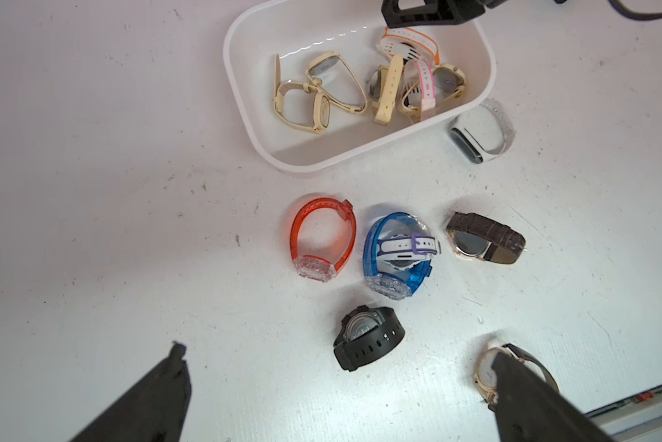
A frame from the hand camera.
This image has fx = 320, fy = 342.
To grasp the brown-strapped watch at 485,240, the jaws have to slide right.
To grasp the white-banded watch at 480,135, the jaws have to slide right.
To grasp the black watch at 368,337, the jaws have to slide right.
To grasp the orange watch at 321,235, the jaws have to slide left.
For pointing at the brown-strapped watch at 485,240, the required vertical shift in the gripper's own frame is down.
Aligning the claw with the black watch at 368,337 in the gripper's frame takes 2.5 centimeters right and 12.2 centimeters down.
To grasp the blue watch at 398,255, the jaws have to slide right.
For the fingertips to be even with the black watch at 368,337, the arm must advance 11.7 centimeters.
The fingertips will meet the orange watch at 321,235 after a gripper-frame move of 1.6 centimeters left, 9.5 centimeters down and 21.3 centimeters forward.
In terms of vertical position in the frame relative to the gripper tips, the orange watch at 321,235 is further up.
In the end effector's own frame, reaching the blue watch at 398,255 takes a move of 5.9 centimeters right, 9.7 centimeters down and 18.3 centimeters forward.
